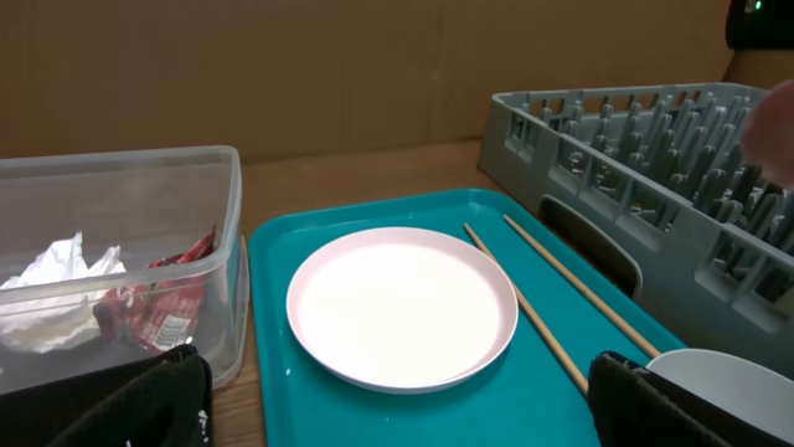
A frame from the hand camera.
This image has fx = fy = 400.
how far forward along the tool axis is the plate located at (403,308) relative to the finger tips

Around 8.0 inches.

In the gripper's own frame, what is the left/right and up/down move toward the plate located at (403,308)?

0.2 inches to the right; 5.5 inches down.

